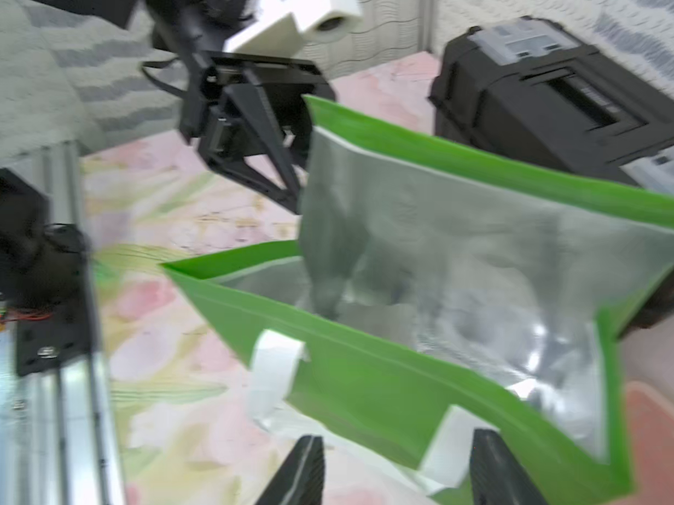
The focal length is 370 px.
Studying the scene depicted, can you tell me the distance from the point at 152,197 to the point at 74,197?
11.5 centimetres

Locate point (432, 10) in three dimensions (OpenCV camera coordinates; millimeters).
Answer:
(217, -507, 787)

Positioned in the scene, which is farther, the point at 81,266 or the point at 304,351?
the point at 81,266

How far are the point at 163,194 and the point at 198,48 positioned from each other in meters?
0.379

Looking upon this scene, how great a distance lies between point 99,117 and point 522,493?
80.8 centimetres

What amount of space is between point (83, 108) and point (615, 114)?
788 mm

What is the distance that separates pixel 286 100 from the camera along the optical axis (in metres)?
0.272

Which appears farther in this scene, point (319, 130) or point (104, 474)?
point (104, 474)

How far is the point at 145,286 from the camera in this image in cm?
51.2

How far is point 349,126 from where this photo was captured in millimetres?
211

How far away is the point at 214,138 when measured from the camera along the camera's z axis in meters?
0.257

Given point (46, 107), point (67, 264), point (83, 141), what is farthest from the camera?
point (83, 141)

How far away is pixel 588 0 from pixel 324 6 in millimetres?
513

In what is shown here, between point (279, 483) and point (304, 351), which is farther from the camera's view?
point (304, 351)

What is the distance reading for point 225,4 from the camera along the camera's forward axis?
0.276 m

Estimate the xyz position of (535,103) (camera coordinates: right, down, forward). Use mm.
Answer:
(217, -152, 368)

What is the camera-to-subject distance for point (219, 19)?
0.279 meters

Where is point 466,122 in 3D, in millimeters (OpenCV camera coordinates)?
(174, -162, 466)

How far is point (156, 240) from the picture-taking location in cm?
55.4

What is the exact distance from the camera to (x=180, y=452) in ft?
1.285

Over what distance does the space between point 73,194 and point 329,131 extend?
0.558 m

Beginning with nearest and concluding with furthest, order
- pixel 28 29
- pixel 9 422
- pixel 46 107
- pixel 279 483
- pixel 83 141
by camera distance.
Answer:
pixel 279 483
pixel 9 422
pixel 28 29
pixel 46 107
pixel 83 141

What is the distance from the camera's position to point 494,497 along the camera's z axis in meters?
0.070
